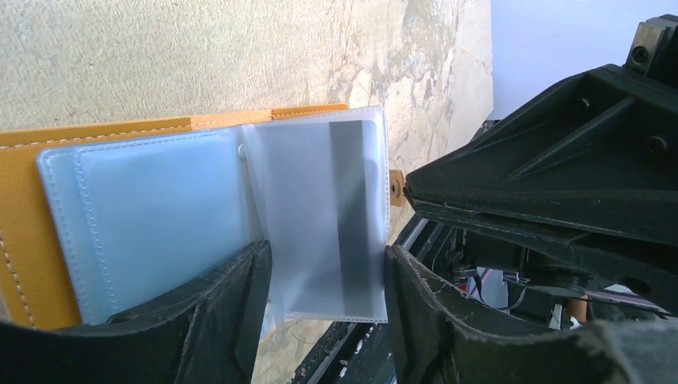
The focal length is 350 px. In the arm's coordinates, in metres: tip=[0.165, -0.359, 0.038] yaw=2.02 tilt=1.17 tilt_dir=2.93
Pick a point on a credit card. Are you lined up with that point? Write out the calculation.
Credit card: pixel (352, 217)
Spot straight below the gripper: (326, 250)
Gap right in the picture ≈ -0.004 m
Gap up in the picture ≈ 0.015 m
Picture right, in the arm's axes = (cos(yaw), sin(yaw)) = (cos(2.02), sin(2.02)) = (-0.434, 0.901)
Picture up, in the arm's axes = (-sin(yaw), cos(yaw)) = (-0.901, -0.434)
Move = gap right × picture right + gap up × picture up = -0.004 × (-0.434, 0.901) + 0.015 × (-0.901, -0.434) = (-0.012, -0.010) m
Target = tip + move = (0.165, -0.359) + (-0.012, -0.010) = (0.153, -0.369) m
Length of the move = √((-0.012)² + (-0.010)²) = 0.016 m
Lined up (within 0.02 m)? 0.016 < 0.02, so yes
